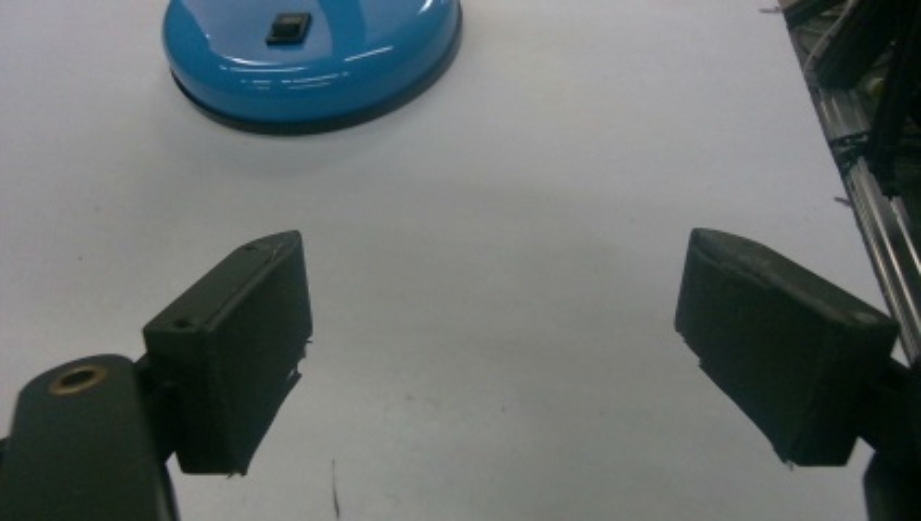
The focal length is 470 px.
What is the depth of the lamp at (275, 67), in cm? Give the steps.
True span ≈ 12.1 cm
Edges: (170, 67), (446, 67)
Span in pixels = 446 - 170 = 276 px
Distance = focal length · true span / span in pixels = 470 · 12.1 / 276 = 20.6 cm
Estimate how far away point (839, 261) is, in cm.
15.8
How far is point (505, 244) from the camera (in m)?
0.17
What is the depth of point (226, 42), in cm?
20.1
